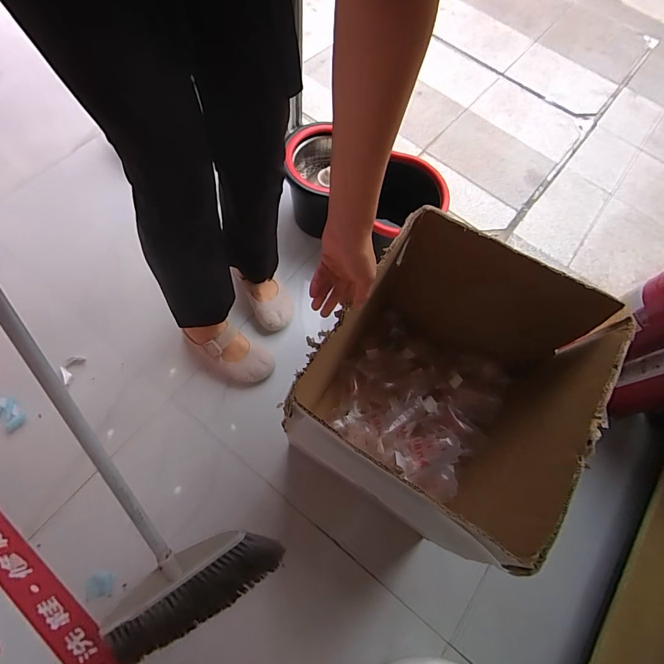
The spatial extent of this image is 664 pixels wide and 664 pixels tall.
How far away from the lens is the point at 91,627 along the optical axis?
0.641 metres

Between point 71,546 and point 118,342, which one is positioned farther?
point 118,342

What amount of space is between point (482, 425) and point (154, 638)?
68.8 centimetres

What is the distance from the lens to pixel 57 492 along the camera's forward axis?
79.0 cm

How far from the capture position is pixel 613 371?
0.538 m

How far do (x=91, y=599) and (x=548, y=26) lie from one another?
8.066 ft

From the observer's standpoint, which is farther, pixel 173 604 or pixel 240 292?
pixel 240 292

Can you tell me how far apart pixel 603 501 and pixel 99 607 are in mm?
1128

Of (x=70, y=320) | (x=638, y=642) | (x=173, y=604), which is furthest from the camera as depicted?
(x=70, y=320)

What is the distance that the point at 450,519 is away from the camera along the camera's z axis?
45.7 centimetres

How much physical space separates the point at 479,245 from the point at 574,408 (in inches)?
11.68

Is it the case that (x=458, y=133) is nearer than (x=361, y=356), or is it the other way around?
(x=361, y=356)

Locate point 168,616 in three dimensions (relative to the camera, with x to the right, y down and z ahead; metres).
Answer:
(-0.247, 0.430, 0.560)

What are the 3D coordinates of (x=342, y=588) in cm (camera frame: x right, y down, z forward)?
(2.1, 54.6, 79.1)

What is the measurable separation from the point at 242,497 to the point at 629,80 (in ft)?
6.636

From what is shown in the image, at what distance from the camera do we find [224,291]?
2.696 feet

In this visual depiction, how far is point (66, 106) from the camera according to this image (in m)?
1.509

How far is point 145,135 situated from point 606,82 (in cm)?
176.6

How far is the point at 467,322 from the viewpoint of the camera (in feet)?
3.095

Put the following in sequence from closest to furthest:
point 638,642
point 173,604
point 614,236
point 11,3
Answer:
point 11,3
point 173,604
point 638,642
point 614,236

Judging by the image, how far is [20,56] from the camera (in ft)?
4.704

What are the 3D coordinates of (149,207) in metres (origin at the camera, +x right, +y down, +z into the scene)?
(-0.273, -0.186, 0.555)

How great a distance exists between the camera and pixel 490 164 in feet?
4.129
